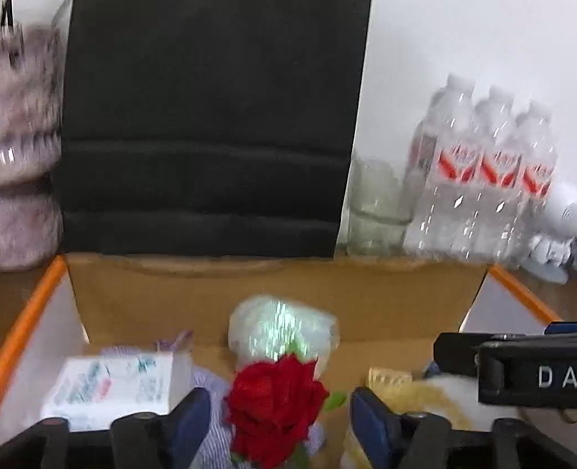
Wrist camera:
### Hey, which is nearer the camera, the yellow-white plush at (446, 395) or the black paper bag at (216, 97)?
The yellow-white plush.

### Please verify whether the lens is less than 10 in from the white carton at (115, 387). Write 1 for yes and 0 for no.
1

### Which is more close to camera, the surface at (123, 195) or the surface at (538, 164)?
The surface at (123, 195).

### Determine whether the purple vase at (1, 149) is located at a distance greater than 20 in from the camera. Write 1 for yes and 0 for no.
0

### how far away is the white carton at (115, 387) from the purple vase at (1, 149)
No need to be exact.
Approximately 11 in.

